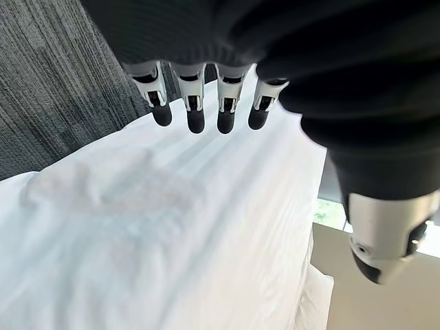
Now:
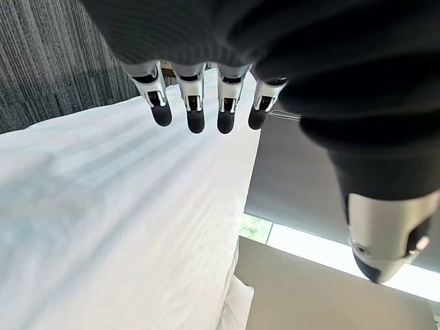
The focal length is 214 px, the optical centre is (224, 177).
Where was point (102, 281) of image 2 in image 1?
[217, 271]
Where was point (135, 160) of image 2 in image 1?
[222, 147]
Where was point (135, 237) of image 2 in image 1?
[238, 225]
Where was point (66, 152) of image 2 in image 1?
[160, 147]
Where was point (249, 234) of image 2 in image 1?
[317, 220]
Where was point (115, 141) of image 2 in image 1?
hidden
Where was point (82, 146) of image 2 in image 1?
[173, 139]
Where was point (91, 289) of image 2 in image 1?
[209, 278]
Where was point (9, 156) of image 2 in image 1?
[115, 156]
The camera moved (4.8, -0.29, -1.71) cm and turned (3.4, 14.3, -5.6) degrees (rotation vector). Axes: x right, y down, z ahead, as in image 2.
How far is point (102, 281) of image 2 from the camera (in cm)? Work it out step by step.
Match in image 1: (217, 271)
Lens distortion: small
Corrected for the turn = (217, 271) rotated by (-3.4, -14.3, 5.6) degrees = (150, 288)
Disparity in x = 150 - 102 = 48 px
Pixels from centre = 150 - 224 = -74 px
Depth = (focal length × move right - pixels from centre × move ahead) / disparity = (214 × 4.8 - (-74) × (-1.71)) / 48 = (1027.2 - 126.54) / 48 = 900.66 / 48 = 18.8 cm
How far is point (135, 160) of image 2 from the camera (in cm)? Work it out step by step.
Match in image 1: (222, 147)
Lens distortion: small
Corrected for the turn = (222, 147) rotated by (-3.4, -14.3, 5.6) degrees = (170, 156)
Disparity in x = 170 - 135 = 35 px
Pixels from centre = 170 - 224 = -54 px
Depth = (focal length × move right - pixels from centre × move ahead) / disparity = (214 × 4.8 - (-54) × (-1.71)) / 35 = (1027.2 - 92.34) / 35 = 934.86 / 35 = 26.7 cm
